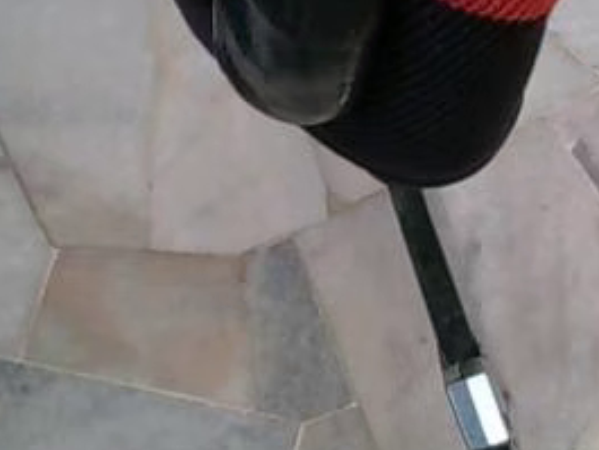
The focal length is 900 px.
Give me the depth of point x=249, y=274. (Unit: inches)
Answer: Roughly 29 in from the viewpoint.
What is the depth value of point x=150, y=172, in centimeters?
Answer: Somewhere near 72 cm.
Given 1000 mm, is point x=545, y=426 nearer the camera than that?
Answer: Yes
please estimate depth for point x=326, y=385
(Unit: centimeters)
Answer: About 78 cm from the camera.
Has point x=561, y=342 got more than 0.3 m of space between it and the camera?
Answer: Yes
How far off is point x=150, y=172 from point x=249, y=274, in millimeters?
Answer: Straight line: 115 mm.
